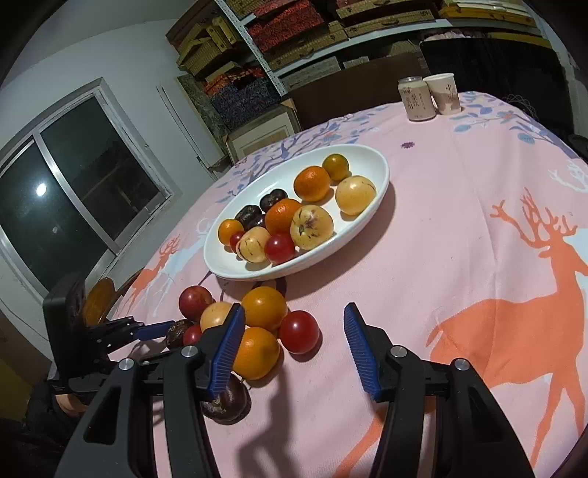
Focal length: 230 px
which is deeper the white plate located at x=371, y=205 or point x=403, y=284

The more distant is the white plate located at x=371, y=205.

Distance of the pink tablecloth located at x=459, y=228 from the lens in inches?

It's about 6.0 in away.

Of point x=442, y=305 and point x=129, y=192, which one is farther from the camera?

Point x=129, y=192 is the farther one.

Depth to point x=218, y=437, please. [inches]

Maybe 4.8 in.

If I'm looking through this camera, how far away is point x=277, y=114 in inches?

50.2 in from the camera.

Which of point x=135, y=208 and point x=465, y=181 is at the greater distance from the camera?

It would be point x=135, y=208.

